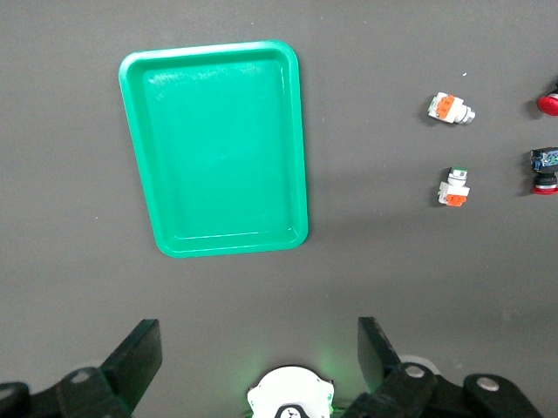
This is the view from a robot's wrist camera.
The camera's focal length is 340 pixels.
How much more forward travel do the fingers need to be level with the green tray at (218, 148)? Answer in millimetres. About 404 millimetres, forward only.
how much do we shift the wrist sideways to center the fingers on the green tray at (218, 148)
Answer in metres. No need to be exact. 0.09 metres left, more or less.
